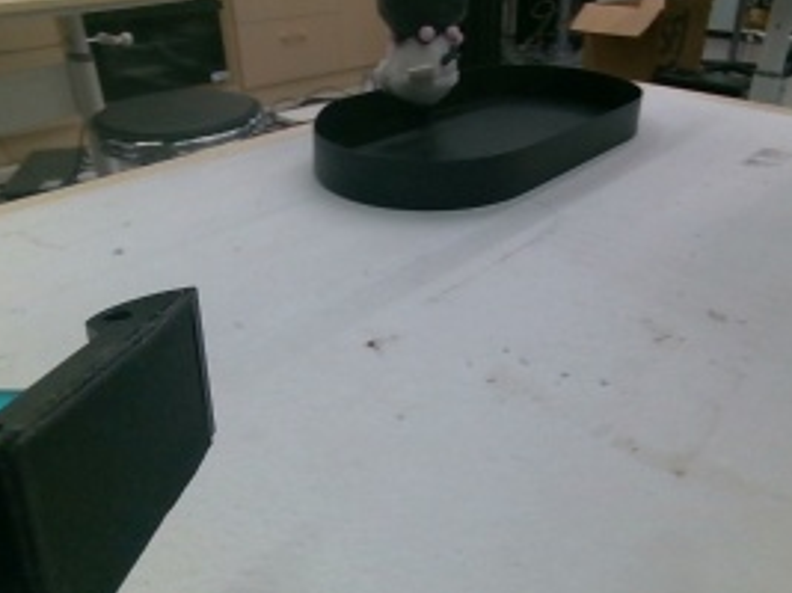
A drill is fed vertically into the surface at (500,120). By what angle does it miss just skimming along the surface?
89 degrees
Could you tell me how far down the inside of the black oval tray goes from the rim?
1.1 in
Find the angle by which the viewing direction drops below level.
31 degrees
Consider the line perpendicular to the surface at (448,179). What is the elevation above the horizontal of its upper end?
2 degrees
